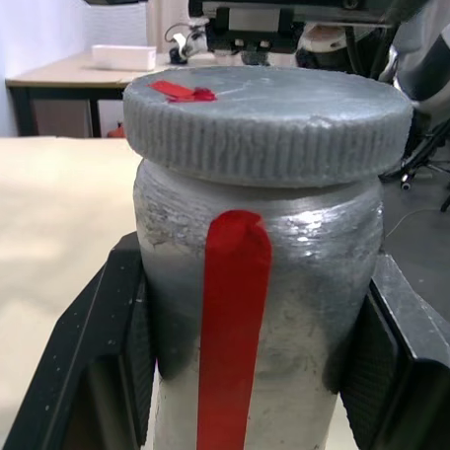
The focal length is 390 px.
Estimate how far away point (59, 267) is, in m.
0.359
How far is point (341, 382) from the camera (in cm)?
7.8
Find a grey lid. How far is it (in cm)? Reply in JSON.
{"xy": [282, 126], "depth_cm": 5.3}
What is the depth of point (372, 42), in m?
0.256
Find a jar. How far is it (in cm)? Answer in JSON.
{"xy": [315, 139], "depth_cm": 5.4}
